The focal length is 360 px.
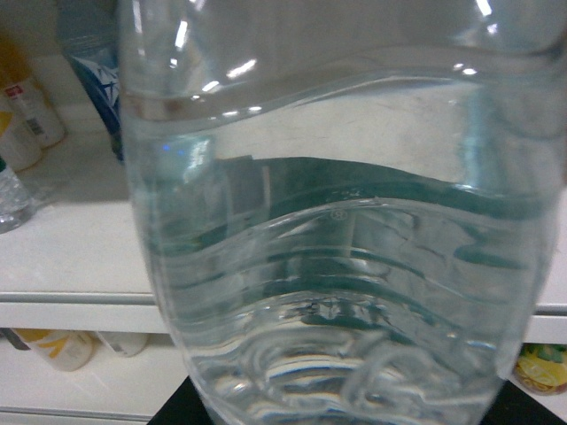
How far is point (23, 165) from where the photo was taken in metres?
0.52

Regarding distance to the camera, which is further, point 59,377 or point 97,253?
point 59,377

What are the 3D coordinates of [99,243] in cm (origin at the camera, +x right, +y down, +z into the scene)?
(-20.1, 2.4, 37.1)

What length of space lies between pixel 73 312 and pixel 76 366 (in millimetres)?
337

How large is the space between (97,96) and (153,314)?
0.27 m

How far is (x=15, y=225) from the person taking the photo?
39.6 cm

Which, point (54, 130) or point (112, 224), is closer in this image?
point (112, 224)

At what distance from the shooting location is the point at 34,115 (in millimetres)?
531

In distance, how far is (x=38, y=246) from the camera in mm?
380

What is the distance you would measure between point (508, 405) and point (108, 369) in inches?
26.40

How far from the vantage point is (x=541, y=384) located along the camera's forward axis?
17.56 inches

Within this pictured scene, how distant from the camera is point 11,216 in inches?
15.42

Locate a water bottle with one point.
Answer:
(337, 222)

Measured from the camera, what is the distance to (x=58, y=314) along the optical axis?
0.31 m

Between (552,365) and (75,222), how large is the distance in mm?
597

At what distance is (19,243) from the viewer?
39.1 centimetres

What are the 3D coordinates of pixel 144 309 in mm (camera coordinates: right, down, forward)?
(-123, 75, 298)
